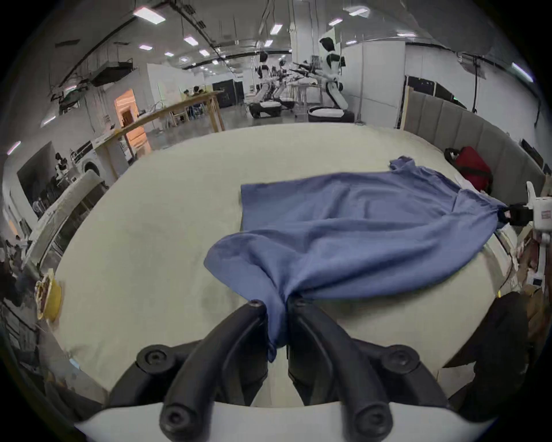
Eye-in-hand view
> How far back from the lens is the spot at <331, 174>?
0.371 m.
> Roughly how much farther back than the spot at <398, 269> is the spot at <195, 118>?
4.776 m.
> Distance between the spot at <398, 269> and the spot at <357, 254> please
0.059 m.
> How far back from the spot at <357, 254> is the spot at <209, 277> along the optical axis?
0.055 m.
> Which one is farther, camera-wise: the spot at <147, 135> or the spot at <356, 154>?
The spot at <147, 135>.
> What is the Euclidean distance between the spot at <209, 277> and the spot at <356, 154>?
0.585 m.
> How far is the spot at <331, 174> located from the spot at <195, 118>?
6.743 m.
